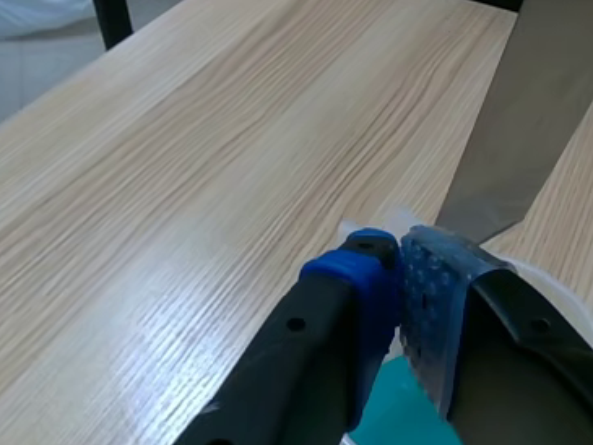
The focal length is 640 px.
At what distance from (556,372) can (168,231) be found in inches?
11.97

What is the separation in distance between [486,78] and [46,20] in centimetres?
194.1

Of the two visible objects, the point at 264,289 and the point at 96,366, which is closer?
the point at 96,366

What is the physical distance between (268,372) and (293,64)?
416 millimetres

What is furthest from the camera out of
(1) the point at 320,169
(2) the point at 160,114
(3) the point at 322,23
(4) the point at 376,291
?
(3) the point at 322,23

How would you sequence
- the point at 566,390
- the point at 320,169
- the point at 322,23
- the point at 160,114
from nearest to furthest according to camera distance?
1. the point at 566,390
2. the point at 320,169
3. the point at 160,114
4. the point at 322,23

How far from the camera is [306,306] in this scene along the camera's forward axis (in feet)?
0.308

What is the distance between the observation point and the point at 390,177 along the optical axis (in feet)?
1.266

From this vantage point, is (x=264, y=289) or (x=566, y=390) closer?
(x=566, y=390)

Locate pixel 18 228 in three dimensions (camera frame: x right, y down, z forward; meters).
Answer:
(-0.154, 0.003, 0.367)

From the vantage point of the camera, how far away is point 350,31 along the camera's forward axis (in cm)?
50.5

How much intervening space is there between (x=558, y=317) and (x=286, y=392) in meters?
0.040

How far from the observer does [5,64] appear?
201.7 centimetres

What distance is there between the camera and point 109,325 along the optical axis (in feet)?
1.050

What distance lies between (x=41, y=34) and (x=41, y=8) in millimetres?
90

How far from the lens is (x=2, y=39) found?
2110 mm

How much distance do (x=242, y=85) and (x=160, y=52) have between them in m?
0.077

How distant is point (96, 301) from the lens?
0.331 meters

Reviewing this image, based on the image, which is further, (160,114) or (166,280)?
(160,114)

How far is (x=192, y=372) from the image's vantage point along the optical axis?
300 millimetres

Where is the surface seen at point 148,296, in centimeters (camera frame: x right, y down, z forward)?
(-7.5, 3.8, 33.2)

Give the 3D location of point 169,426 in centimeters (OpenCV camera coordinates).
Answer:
(-5.5, 8.9, 28.3)

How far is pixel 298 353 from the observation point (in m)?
0.082
